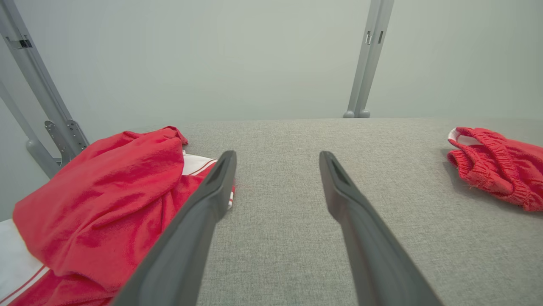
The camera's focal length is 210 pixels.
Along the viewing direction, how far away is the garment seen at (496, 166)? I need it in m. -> Roughly 0.232 m
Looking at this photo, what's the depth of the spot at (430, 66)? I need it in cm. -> Roughly 68.2 cm
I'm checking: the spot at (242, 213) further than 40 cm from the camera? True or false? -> False
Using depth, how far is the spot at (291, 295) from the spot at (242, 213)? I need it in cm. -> Roughly 9.0 cm
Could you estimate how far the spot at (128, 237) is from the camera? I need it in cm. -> Roughly 16.4 cm
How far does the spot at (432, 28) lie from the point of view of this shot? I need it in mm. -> Roughly 614 mm
